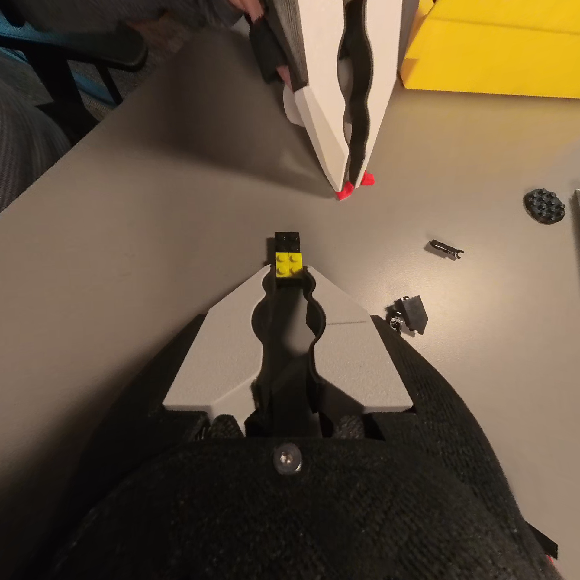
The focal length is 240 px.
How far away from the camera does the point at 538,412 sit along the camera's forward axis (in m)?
0.15

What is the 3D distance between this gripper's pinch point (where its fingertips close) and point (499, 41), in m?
0.25

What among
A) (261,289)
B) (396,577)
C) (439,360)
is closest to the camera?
(396,577)

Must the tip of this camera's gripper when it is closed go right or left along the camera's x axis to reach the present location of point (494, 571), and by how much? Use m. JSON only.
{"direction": "right", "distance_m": 0.032}

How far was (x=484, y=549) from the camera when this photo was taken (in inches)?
1.54

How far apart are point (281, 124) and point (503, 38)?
0.18 metres

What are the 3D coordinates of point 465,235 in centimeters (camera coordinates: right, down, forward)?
(13.3, -4.1, 18.4)

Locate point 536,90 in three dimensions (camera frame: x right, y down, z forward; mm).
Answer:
(239, -194, 236)

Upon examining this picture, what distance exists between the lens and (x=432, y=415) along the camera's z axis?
2.42 inches

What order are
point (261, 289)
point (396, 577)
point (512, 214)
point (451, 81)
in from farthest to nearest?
1. point (451, 81)
2. point (512, 214)
3. point (261, 289)
4. point (396, 577)

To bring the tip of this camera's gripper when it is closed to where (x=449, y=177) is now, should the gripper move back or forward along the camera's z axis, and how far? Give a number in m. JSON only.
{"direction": "forward", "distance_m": 0.046}

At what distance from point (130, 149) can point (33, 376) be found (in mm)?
149

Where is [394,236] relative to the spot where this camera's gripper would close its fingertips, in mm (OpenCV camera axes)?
(75, -25, 22)

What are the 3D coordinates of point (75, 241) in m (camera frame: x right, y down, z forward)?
(-0.127, -0.029, 0.145)

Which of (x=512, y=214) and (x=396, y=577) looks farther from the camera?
(x=512, y=214)

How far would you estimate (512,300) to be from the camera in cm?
17.2

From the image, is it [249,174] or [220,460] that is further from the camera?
[249,174]

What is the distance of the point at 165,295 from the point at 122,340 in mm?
32

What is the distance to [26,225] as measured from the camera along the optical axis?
0.471ft

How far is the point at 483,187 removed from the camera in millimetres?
201

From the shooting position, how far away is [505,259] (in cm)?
18.2

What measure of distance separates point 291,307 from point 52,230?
0.490ft

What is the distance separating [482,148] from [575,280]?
13.0cm

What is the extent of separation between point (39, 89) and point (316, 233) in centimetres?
153.2

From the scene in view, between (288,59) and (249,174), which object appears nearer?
(288,59)

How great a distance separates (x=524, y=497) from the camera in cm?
13.5

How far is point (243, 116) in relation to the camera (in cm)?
19.0
